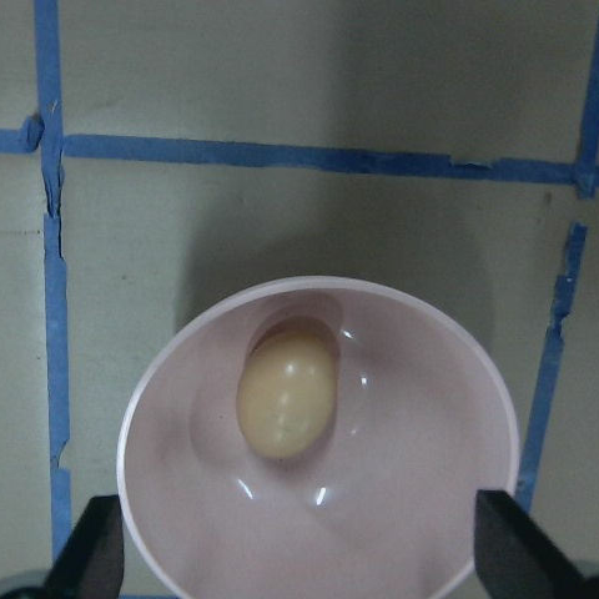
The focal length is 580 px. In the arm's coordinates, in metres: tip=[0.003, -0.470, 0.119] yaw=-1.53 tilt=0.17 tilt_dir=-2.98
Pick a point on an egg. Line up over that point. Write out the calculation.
Egg: at (288, 379)
Going straight down, the gripper lands at: (273, 380)
Offset right in the picture ≈ 0.007 m
Offset up in the picture ≈ 0.000 m
Picture right, in the arm's axes = (cos(yaw), sin(yaw)) = (cos(-1.53), sin(-1.53)) = (0.041, -0.999)
Picture up, in the arm's axes = (-sin(yaw), cos(yaw)) = (0.999, 0.041)
Move = offset right × picture right + offset up × picture up = 0.007 × (0.041, -0.999) + 0.000 × (0.999, 0.041) = (0.000, -0.007) m
New position = tip + move = (0.003, -0.470) + (0.000, -0.007) = (0.003, -0.477) m
Length of the move = √(0.000² + (-0.007)²) = 0.007 m
Lined up already (within 0.02 m)? 0.007 < 0.02, so yes
